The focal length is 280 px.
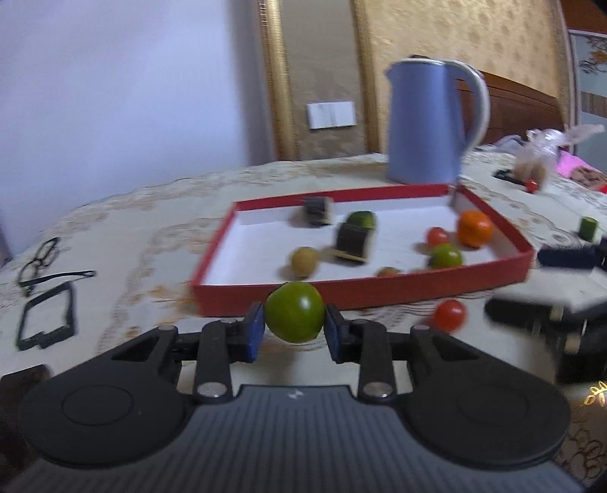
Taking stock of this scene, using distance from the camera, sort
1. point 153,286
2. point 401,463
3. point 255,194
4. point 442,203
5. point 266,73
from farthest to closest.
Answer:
1. point 266,73
2. point 255,194
3. point 442,203
4. point 153,286
5. point 401,463

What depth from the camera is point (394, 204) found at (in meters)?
0.370

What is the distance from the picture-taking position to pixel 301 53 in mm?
807

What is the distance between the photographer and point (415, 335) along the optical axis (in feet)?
0.291

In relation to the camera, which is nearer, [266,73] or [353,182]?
[353,182]

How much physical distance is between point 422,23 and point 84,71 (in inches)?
55.03

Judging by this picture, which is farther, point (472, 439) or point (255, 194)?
point (255, 194)

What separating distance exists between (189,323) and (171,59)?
0.925 meters

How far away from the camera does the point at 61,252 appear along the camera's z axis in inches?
15.09

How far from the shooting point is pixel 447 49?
992 millimetres

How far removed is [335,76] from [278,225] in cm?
76.8

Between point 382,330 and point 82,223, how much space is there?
653 millimetres

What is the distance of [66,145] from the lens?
0.721 m

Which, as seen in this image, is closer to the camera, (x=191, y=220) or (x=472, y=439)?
(x=472, y=439)

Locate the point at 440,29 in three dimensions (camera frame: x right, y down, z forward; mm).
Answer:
(691, -1013, 936)

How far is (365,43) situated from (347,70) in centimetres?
14.2

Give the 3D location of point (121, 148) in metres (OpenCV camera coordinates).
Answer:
(-0.606, -0.320, 0.811)

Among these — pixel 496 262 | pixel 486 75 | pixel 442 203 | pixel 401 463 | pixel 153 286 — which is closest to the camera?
pixel 401 463

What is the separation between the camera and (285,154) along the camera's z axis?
92.0 cm

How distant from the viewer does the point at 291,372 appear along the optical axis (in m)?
0.175

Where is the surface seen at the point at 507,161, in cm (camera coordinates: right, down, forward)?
(59.6, -22.3, 61.3)

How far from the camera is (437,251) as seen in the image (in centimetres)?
22.3

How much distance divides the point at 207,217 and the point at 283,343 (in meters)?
0.287
